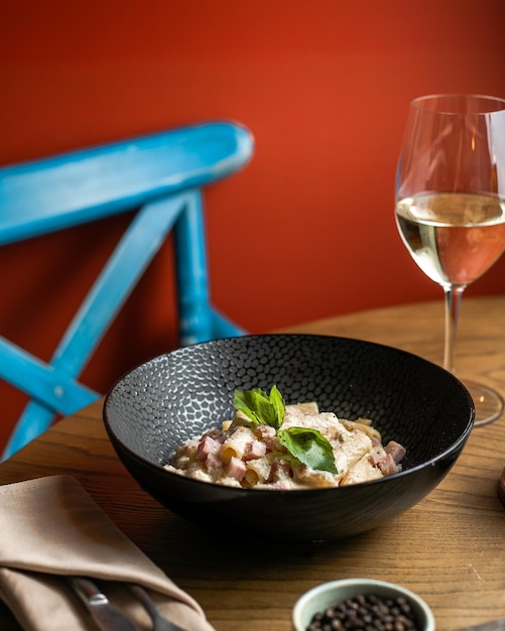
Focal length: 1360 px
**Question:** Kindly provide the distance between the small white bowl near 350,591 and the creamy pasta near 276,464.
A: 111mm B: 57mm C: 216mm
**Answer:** A: 111mm

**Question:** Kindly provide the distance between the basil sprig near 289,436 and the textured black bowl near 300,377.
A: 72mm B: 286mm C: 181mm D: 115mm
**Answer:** C: 181mm

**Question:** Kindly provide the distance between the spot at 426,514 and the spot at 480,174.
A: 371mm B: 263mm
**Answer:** B: 263mm

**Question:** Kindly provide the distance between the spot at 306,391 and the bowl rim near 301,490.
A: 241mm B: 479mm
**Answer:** A: 241mm

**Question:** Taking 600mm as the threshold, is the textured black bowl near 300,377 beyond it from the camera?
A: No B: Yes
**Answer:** B: Yes

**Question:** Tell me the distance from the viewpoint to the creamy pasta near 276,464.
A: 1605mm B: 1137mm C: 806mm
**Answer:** C: 806mm

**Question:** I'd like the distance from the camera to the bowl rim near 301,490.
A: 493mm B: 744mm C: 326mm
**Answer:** B: 744mm

